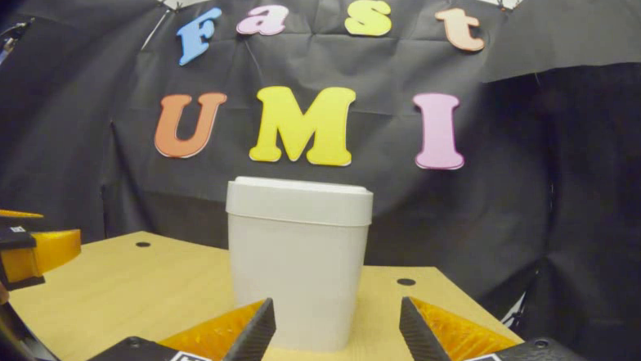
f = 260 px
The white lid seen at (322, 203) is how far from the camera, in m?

~0.310 meters

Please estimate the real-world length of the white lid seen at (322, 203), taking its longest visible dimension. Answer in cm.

~18.4 centimeters

